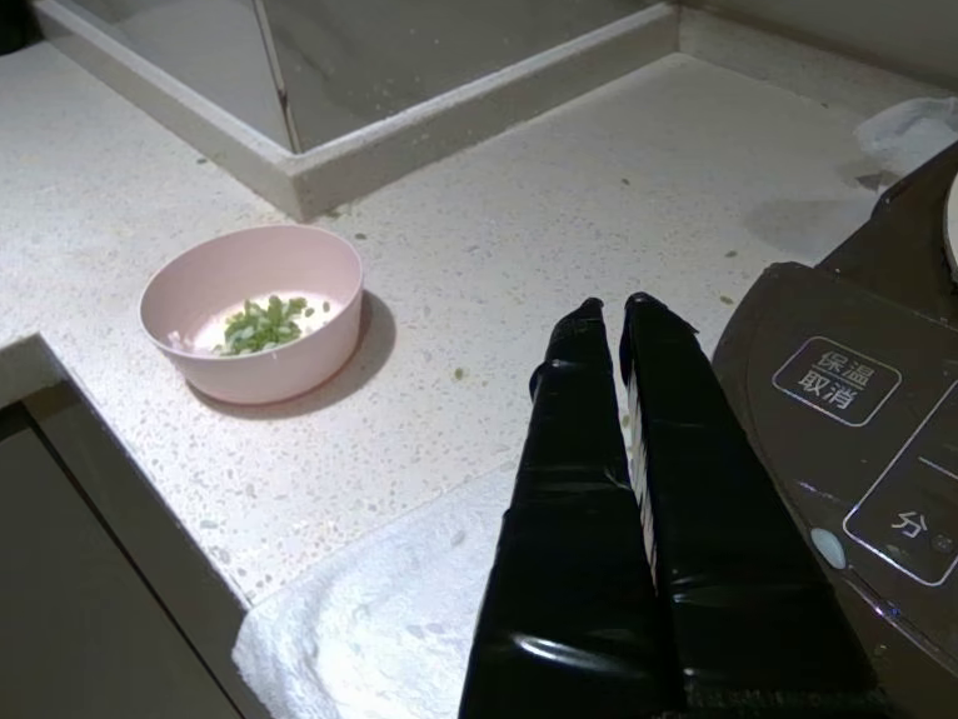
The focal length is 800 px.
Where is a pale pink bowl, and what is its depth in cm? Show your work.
Pixel: (279, 256)
Edge pixels: (140, 313), (360, 313)
Span in the image = 360 - 140 = 220 px
True span ≈ 12.3 cm
Depth = focal length · true span / span in the image = 800 · 12.3 / 220 = 44.7 cm
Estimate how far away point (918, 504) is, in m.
0.149
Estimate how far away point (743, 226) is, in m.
0.545
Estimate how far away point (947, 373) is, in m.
0.168
